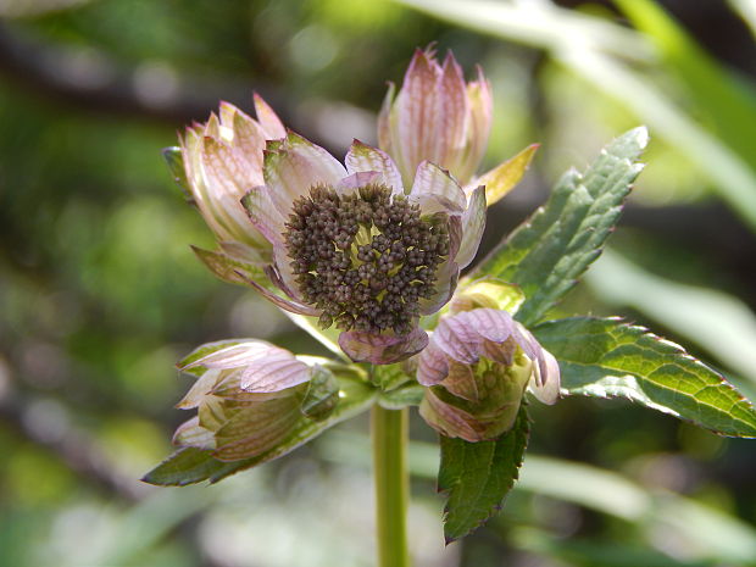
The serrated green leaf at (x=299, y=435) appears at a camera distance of 5.4 inches.
